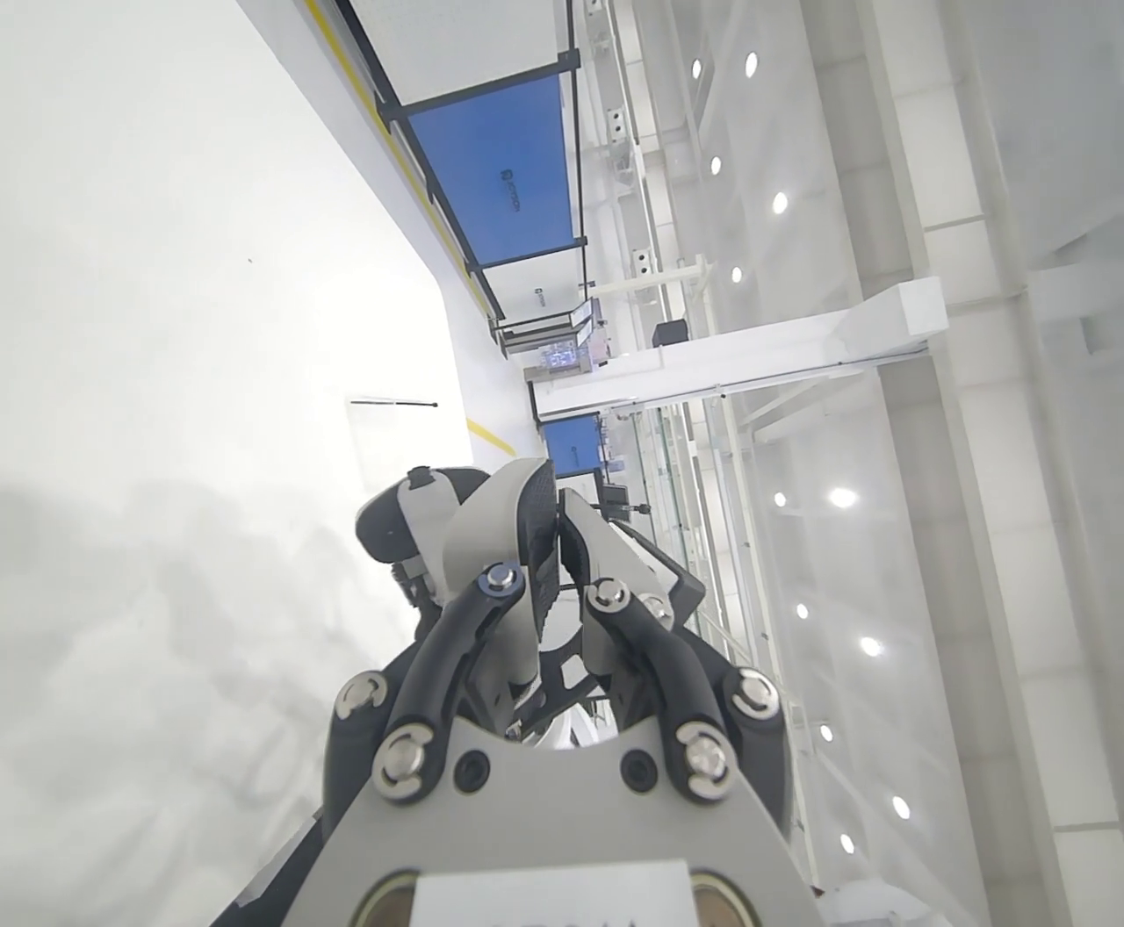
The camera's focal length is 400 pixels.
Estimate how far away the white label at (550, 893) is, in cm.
4.9
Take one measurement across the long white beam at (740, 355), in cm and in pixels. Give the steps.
Actual size ~ 44.1 cm
Edge pixels: (734, 332), (749, 388)
Size in pixels = sqrt((749 - 734)**2 + (388 - 332)**2) = 58 px
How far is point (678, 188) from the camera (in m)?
4.167
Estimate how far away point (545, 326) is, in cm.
351.3
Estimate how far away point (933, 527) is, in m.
2.536
